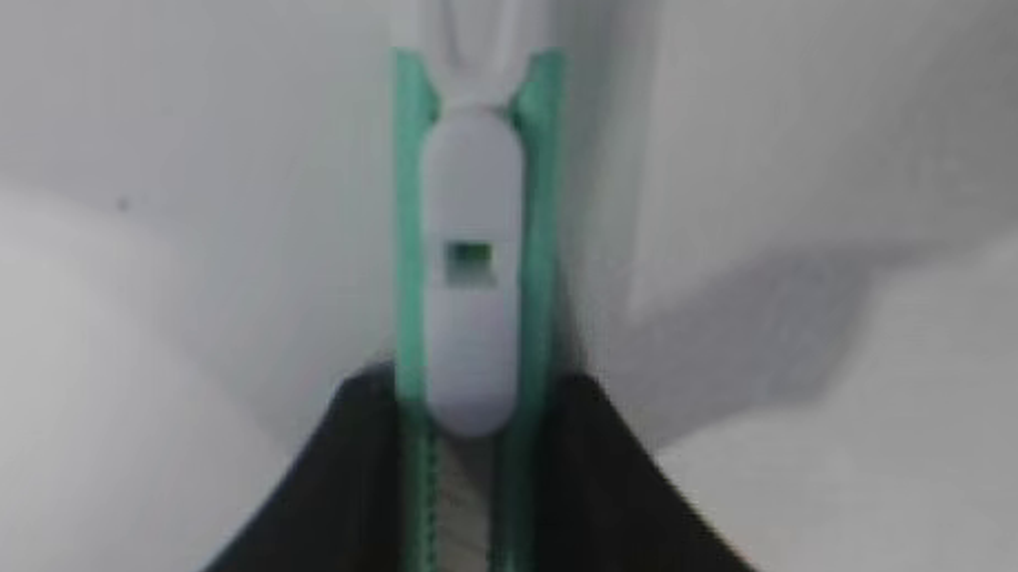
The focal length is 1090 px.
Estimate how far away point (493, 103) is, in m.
0.100
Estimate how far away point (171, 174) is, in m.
0.112
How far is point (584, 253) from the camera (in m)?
0.115
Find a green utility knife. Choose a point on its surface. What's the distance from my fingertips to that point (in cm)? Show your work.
Where the fingertips would meet: pixel (461, 410), depth ≈ 12.1 cm
Green utility knife: pixel (475, 58), depth ≈ 9.9 cm
Ahead = object depth − fingertip depth = 9.9 − 12.1 = -2.2 cm
Right of the fingertips ≈ 0.2 cm
Down from the fingertips ≈ -3.7 cm
Distance = √(ahead² + right² + down²) = √((-2.2)² + 0.2² + (-3.7)²) = 4.3 cm
